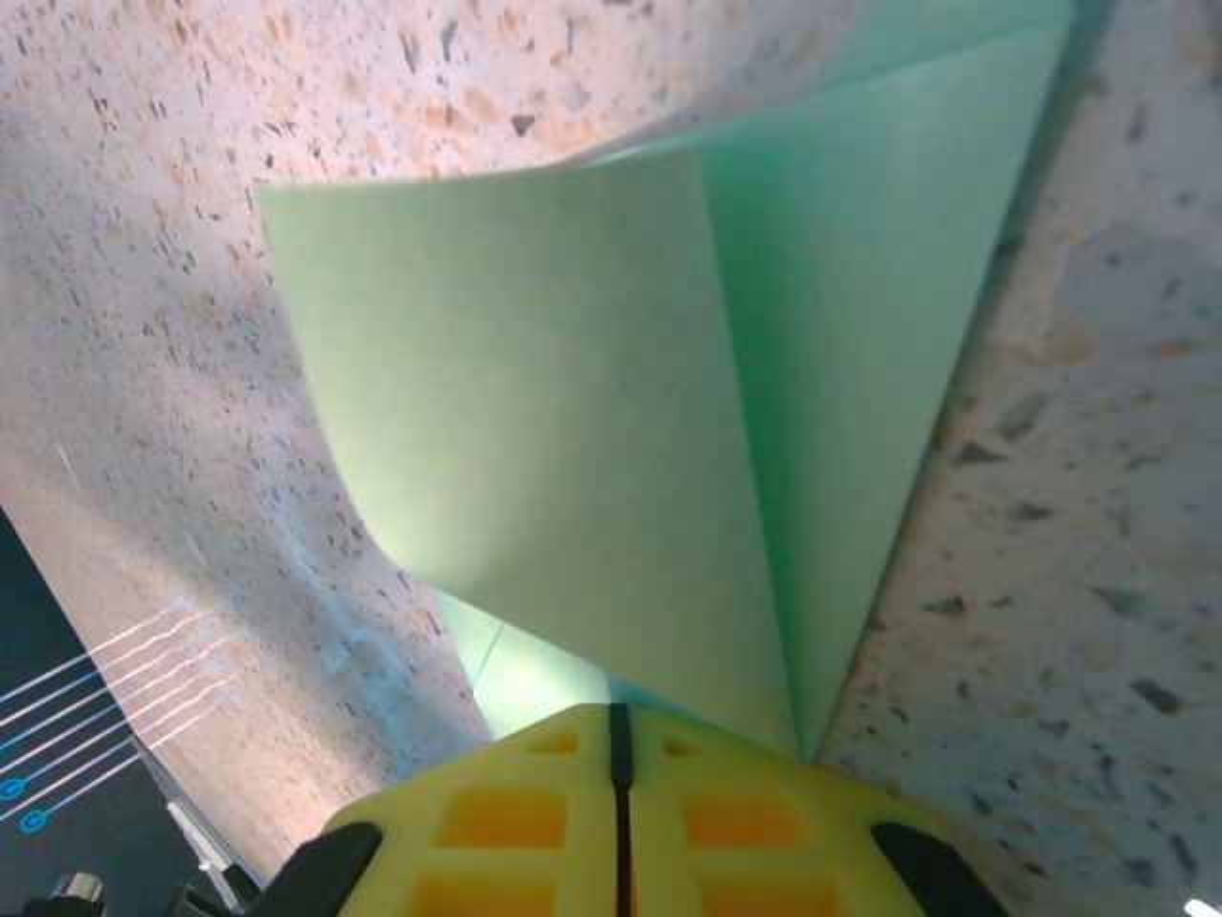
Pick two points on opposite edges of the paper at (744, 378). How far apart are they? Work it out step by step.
True size ≈ 4.8 cm
Edges: (671, 140), (840, 686)
Apparent size = √((840 - 671)² + (686 - 140)²) = 572 px
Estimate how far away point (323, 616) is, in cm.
15.7
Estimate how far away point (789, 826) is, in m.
0.068
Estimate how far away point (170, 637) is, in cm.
29.6
